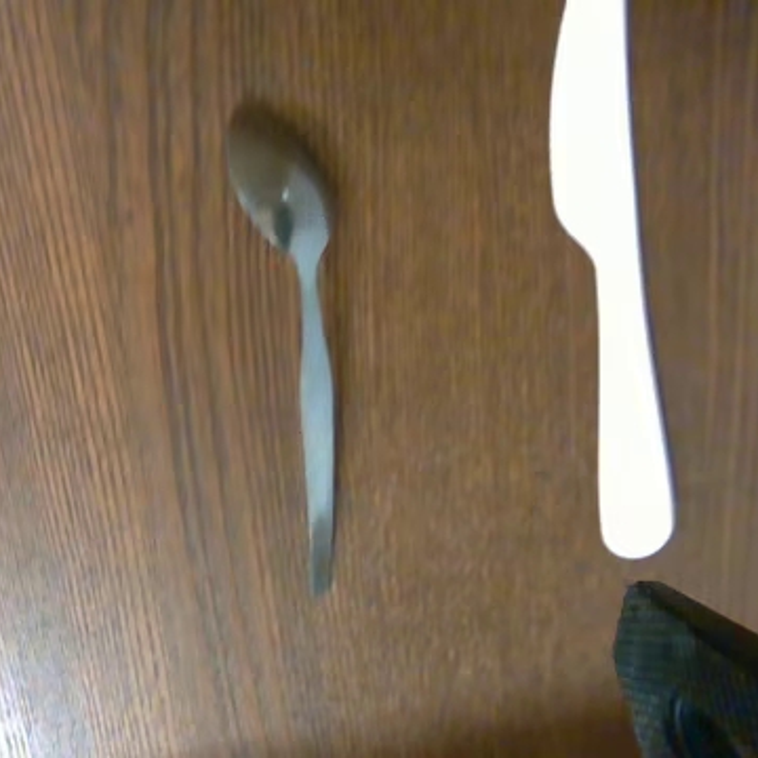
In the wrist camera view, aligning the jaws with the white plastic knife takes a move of 7.9 centimeters to the right and 6.1 centimeters up.
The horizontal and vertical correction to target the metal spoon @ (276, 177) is 0.5 centimeters to the left and 4.1 centimeters up.
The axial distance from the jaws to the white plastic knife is 12.8 centimeters.
